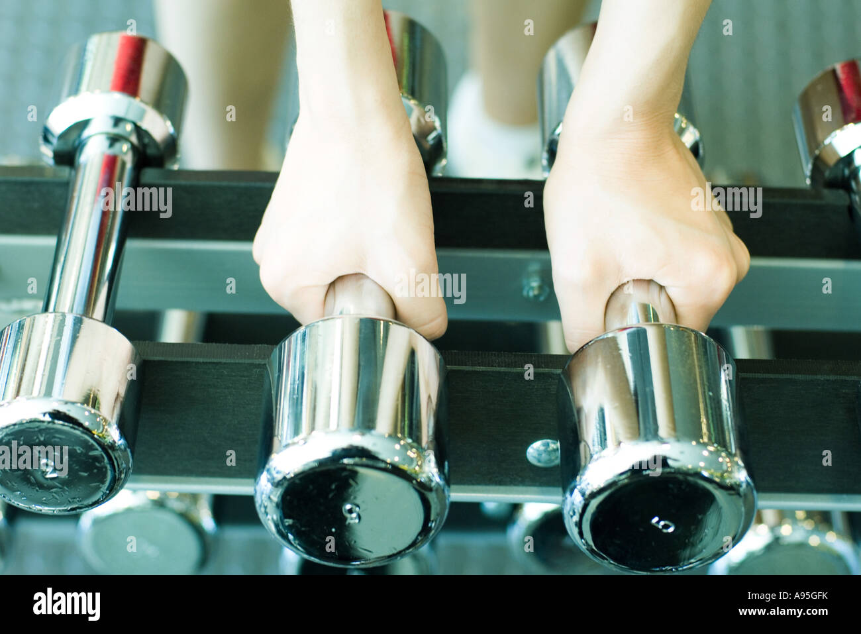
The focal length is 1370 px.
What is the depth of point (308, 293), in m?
0.549
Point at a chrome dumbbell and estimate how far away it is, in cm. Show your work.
Position in the image: (362, 390)
Edges: (336, 562), (418, 24)
Size in the image = √((418 − 336)² + (562 − 24)²) = 544 px
True size ≈ 20.1 cm
Distance = focal length × true size / size in the image = 1370 × 20.1 / 544 = 50.6 cm
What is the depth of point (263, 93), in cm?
93.5
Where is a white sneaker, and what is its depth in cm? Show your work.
Position in the image: (488, 140)
Edges: (450, 103), (541, 179)
Size in the image = √((541 − 450)² + (179 − 103)²) = 119 px
True size ≈ 8.3 cm
Distance = focal length × true size / size in the image = 1370 × 8.3 / 119 = 95.6 cm
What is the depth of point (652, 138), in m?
0.573
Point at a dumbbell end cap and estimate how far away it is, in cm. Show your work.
Position in the image: (352, 497)
Edges: (255, 495), (448, 501)
Size in the image = √((448 − 255)² + (501 − 495)²) = 193 px
True size ≈ 7.1 cm
Distance = focal length × true size / size in the image = 1370 × 7.1 / 193 = 50.4 cm
